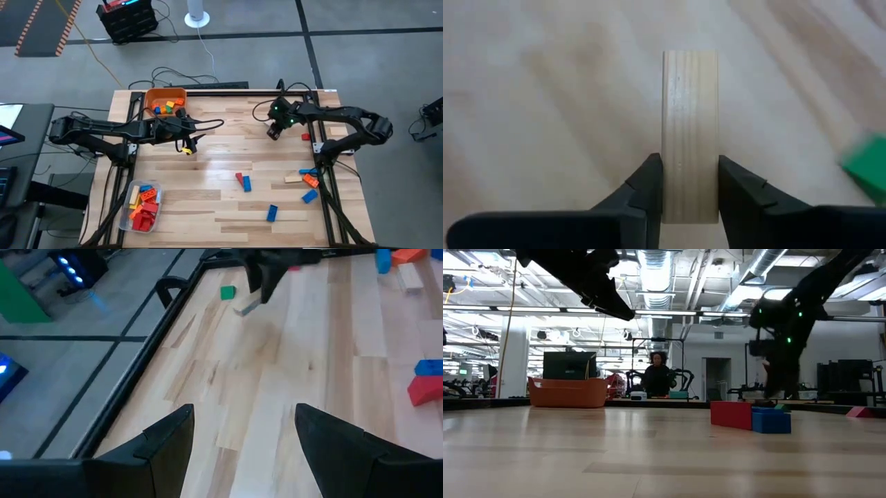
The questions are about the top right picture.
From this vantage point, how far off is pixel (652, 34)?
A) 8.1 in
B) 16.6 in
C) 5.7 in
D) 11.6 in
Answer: C
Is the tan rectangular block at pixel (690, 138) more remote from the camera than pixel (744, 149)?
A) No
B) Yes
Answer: A
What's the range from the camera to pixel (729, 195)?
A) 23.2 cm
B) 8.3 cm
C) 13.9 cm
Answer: B
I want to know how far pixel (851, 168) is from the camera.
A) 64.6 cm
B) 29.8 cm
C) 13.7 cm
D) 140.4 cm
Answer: C
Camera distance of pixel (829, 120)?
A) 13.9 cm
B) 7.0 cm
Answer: A
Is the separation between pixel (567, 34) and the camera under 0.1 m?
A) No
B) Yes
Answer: A
